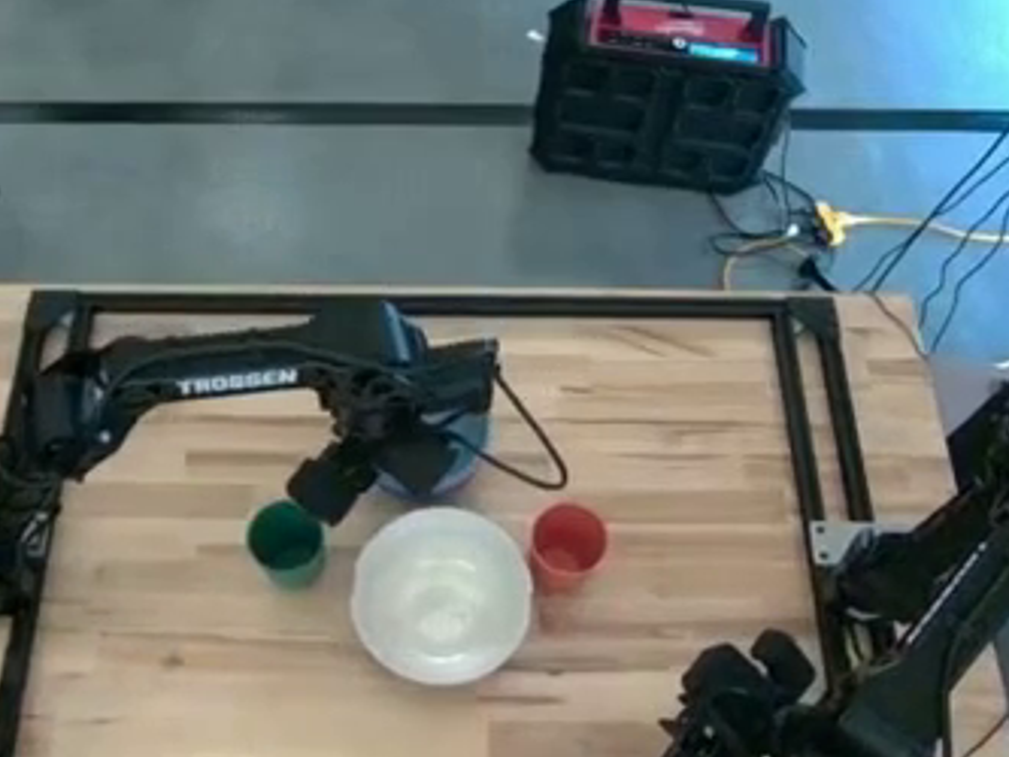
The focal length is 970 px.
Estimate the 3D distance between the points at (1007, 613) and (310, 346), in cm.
52.8
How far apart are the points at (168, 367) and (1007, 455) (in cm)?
60.9
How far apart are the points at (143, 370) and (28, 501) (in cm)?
20.6
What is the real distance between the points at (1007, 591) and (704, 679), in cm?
23.4
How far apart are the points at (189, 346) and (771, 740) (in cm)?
55.1
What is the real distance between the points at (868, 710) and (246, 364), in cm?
51.0
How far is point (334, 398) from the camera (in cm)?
77.0
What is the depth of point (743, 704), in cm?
79.0
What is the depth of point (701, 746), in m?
0.832
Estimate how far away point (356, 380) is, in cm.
74.7
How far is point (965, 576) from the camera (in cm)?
65.9
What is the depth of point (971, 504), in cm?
77.8
